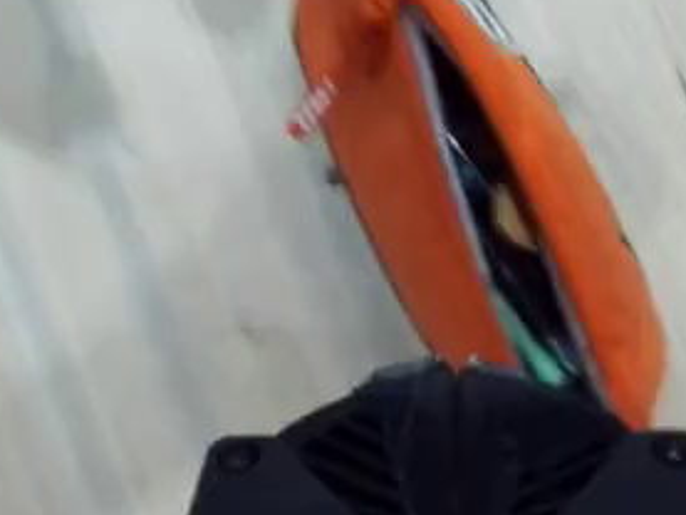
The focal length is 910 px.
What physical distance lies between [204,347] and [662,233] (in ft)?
0.652

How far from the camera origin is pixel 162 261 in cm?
39.6

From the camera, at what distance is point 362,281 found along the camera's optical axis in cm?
38.4

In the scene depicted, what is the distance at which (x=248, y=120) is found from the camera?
0.399 m

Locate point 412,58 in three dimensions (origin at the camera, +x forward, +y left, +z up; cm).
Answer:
(29.5, -2.3, 6.4)

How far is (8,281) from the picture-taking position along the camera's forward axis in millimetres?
402

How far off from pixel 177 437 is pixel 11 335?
0.271 ft

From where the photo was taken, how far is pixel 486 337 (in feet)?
0.977

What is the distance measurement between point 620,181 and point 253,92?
16.1 cm

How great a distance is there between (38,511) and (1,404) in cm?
4.7

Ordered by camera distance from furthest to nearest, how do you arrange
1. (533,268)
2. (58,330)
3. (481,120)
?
1. (58,330)
2. (533,268)
3. (481,120)

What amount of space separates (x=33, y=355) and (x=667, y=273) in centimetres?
26.9

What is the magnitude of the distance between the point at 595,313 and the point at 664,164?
0.109 m

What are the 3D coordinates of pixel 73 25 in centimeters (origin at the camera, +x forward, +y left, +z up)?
(41.4, 11.4, 9.9)

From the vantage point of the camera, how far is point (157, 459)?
1.263ft

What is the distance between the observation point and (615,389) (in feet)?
1.006

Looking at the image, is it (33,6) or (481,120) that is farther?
(33,6)

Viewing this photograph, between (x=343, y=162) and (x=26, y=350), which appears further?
(x=26, y=350)

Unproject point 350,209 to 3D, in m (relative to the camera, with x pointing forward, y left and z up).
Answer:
(0.388, -0.004, 0.020)

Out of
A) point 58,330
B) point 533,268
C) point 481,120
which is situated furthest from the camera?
point 58,330

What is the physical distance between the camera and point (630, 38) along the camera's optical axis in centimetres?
38.3

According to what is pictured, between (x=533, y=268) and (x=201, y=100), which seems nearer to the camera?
(x=533, y=268)

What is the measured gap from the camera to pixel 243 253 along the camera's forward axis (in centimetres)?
39.2
